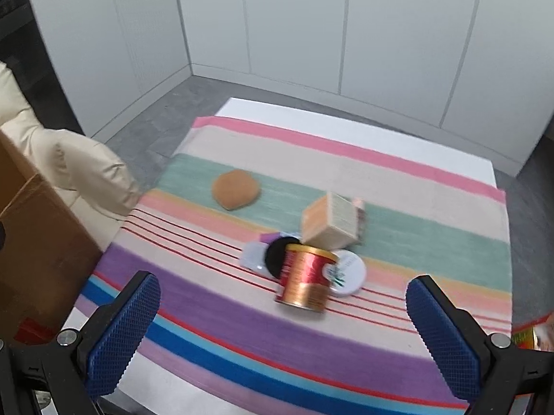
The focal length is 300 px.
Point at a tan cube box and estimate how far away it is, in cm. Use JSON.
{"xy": [330, 221], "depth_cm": 31.4}
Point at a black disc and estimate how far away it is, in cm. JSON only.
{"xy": [274, 257], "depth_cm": 32.6}
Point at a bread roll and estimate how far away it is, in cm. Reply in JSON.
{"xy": [235, 188], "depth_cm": 41.5}
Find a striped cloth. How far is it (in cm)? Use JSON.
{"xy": [231, 320], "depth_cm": 30.7}
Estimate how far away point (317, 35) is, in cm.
109.3
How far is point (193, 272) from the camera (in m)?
0.345
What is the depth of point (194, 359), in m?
0.275
